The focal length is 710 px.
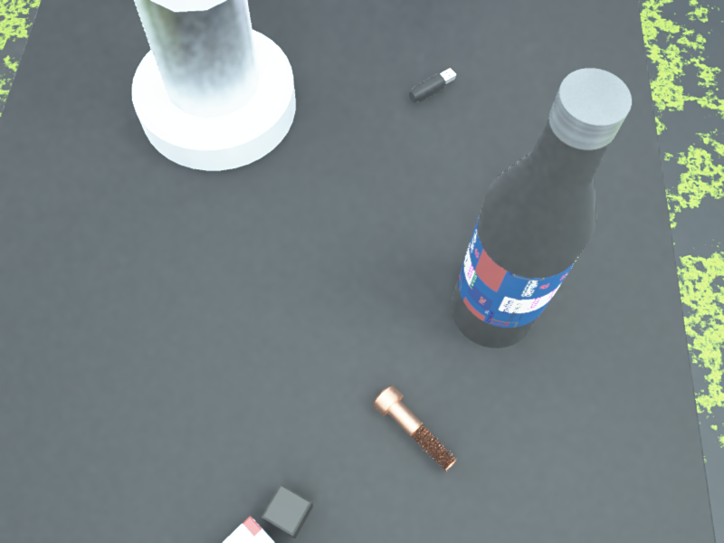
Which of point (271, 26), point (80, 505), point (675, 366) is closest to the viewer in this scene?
point (80, 505)

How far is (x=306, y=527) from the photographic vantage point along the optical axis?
17.24 inches

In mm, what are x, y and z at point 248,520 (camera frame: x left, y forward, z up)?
(66, 411, -145)

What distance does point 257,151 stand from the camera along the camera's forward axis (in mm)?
540

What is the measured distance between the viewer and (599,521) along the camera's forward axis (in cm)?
44.2

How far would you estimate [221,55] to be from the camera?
476mm

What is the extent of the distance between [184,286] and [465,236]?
0.209 metres

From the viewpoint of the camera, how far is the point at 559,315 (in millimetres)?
502

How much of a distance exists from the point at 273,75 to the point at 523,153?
0.205m

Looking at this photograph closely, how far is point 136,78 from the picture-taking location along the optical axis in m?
0.543

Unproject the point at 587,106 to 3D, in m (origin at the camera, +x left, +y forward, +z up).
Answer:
(-0.093, 0.292, 0.068)

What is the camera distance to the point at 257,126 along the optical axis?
525 mm

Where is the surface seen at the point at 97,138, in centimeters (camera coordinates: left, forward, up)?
(20.9, 55.9, 10.5)

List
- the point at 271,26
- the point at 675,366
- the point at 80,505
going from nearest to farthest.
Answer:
the point at 80,505, the point at 675,366, the point at 271,26

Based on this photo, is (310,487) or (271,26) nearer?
(310,487)

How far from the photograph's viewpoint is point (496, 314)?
1.440 ft

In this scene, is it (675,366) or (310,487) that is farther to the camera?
(675,366)

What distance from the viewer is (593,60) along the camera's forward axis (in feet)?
1.980

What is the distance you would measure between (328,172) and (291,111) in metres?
0.056

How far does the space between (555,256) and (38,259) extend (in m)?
0.366

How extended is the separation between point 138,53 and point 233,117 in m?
0.135

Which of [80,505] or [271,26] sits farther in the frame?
[271,26]

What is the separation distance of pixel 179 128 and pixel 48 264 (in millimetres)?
137
